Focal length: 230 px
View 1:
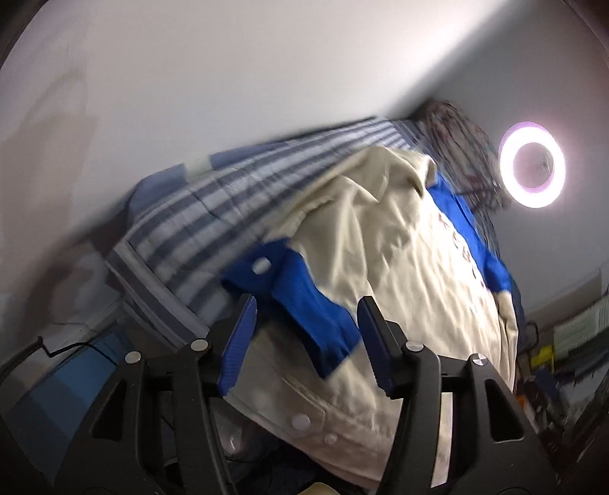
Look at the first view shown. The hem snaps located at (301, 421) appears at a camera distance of 13.5 cm.
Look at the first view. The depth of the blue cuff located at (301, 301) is 14.7 cm.
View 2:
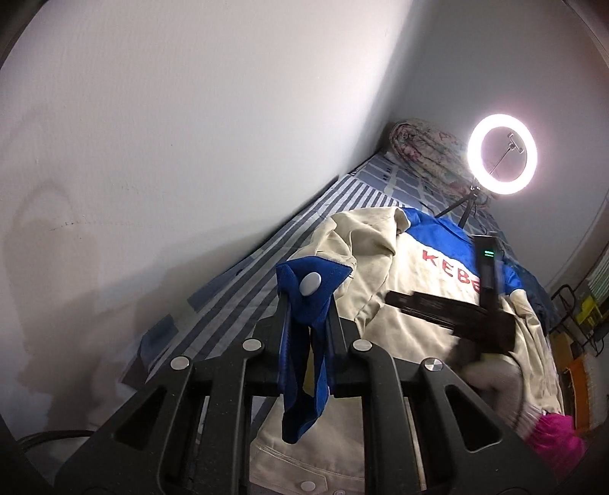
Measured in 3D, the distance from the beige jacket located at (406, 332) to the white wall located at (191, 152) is 35.4 cm.
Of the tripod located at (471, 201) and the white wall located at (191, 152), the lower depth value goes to the white wall.
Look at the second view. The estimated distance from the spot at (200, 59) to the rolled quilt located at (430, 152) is 131.7 cm.
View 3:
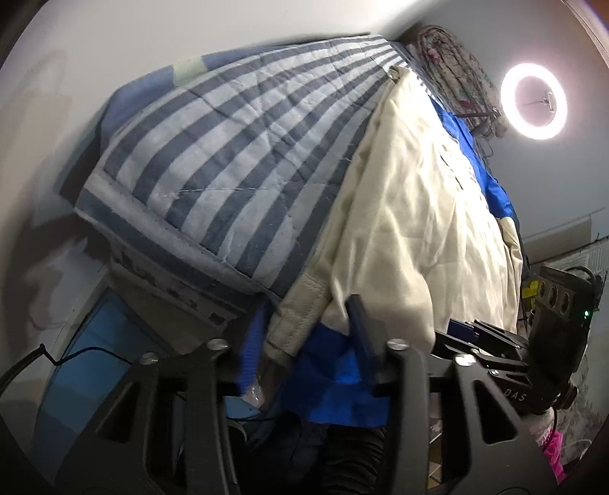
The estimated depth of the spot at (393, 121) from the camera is 20.3 cm.
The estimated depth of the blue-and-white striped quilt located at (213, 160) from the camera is 11.1 cm.
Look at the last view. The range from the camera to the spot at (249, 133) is 12.8 cm.
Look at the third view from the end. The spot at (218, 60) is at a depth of 12.4 cm.
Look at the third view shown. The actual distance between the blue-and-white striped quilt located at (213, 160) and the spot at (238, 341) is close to 8.8 cm.
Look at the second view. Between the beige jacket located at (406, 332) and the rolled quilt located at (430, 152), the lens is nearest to the beige jacket.
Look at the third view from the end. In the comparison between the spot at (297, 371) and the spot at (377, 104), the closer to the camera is the spot at (297, 371).
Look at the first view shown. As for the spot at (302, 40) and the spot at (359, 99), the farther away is the spot at (359, 99).
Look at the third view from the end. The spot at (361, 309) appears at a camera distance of 10.3 cm.
